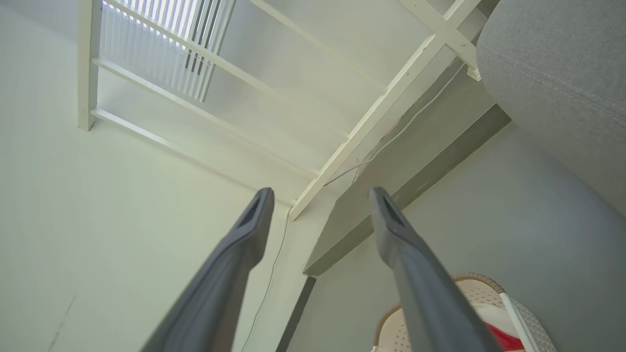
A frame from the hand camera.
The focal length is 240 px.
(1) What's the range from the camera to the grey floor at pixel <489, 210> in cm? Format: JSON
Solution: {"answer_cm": 51.5}
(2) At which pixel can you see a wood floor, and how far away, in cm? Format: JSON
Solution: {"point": null, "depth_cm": null}
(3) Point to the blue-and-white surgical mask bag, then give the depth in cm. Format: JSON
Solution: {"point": null, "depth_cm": null}
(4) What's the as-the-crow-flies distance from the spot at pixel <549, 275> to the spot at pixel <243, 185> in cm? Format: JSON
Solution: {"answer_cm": 88.7}
